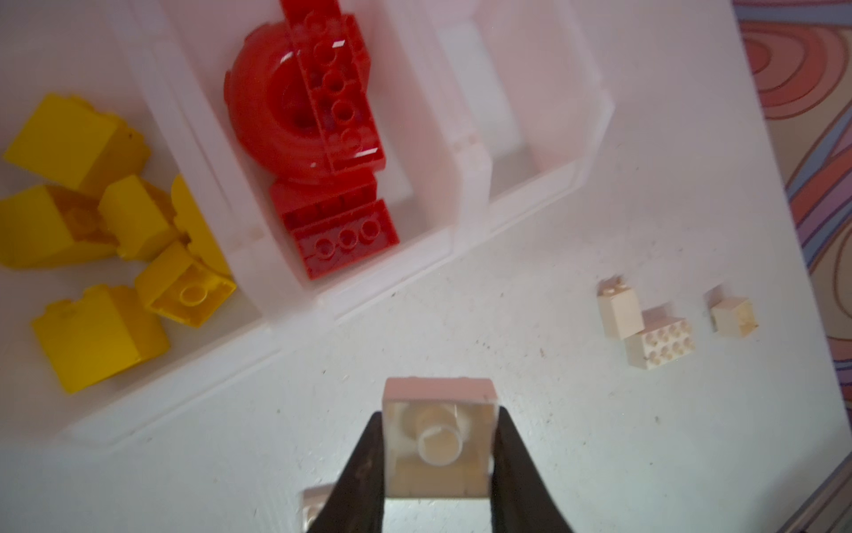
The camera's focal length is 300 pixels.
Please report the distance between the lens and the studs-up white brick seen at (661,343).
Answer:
0.28 m
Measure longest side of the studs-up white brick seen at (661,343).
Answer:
0.07 m
